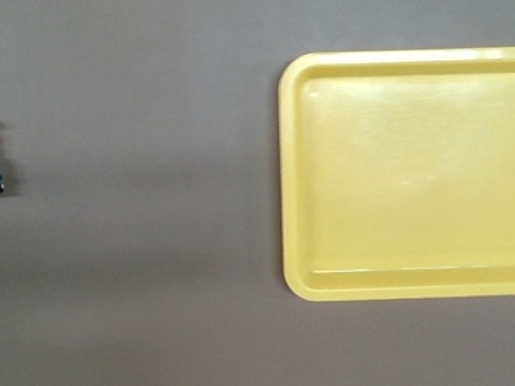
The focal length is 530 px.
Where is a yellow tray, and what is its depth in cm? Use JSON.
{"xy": [441, 169], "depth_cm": 57.9}
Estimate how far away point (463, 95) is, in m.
0.558
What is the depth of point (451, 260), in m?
0.607
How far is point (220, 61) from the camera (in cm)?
55.0
